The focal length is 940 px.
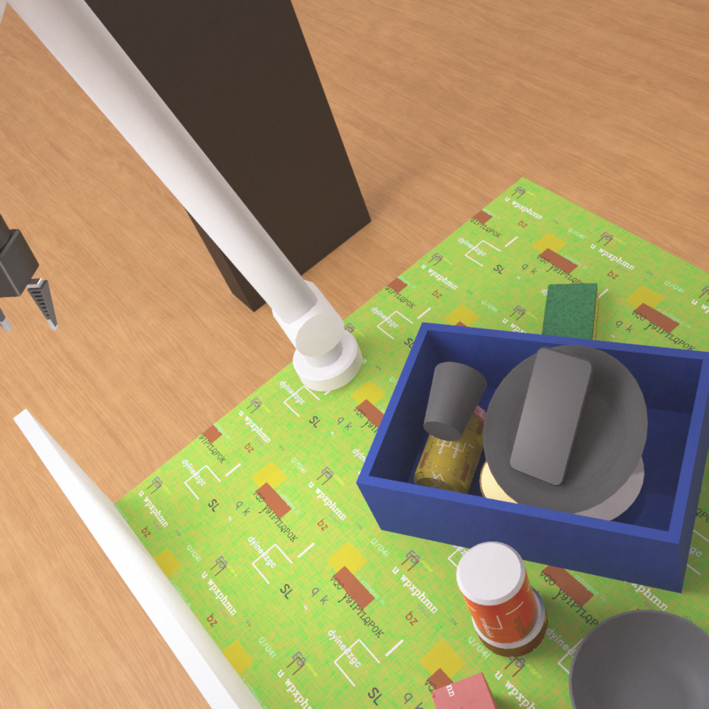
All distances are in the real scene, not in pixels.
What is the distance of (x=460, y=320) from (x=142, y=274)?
148.7 centimetres

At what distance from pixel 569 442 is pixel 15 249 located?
0.678m

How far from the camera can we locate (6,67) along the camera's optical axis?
3.775 metres

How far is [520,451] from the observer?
1.144 m

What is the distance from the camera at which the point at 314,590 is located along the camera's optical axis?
1.218m

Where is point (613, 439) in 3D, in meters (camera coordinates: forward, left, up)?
(1.102, -0.303, -0.100)

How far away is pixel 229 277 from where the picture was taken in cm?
242.2

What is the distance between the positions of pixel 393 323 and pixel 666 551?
59.3cm

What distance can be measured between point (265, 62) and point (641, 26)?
4.180ft

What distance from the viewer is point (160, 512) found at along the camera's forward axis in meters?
1.369

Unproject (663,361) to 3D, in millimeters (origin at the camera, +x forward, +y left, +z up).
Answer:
(1158, -379, -9)

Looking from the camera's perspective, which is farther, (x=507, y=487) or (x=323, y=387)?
(x=323, y=387)

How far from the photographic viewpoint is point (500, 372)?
1301mm

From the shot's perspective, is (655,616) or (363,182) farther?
(363,182)

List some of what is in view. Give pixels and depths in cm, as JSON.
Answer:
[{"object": "cup", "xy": [452, 400], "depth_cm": 118.2}, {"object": "sponge", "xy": [571, 310], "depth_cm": 135.5}]

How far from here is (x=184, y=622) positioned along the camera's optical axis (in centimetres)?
103.6

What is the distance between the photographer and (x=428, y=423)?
3.894 feet

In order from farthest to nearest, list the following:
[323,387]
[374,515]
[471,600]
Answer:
[323,387]
[374,515]
[471,600]
